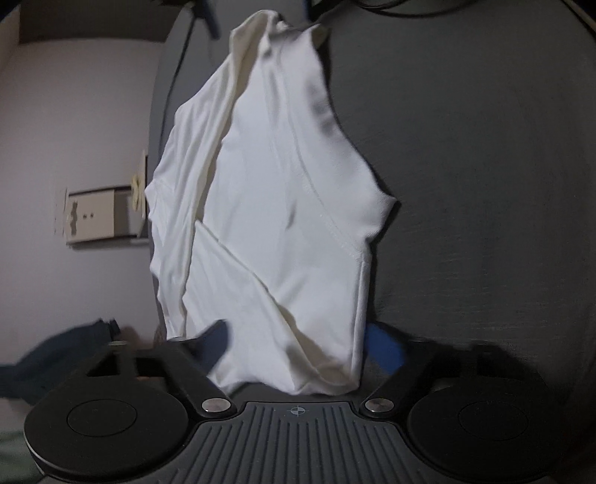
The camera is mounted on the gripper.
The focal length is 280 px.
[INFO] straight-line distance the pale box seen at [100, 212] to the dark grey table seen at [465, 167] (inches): 76
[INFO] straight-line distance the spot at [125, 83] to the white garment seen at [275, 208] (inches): 99
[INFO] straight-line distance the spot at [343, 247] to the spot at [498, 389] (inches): 5
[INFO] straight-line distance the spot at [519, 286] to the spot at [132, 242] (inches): 75
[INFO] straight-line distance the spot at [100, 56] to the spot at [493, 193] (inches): 117
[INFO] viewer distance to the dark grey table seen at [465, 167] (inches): 4
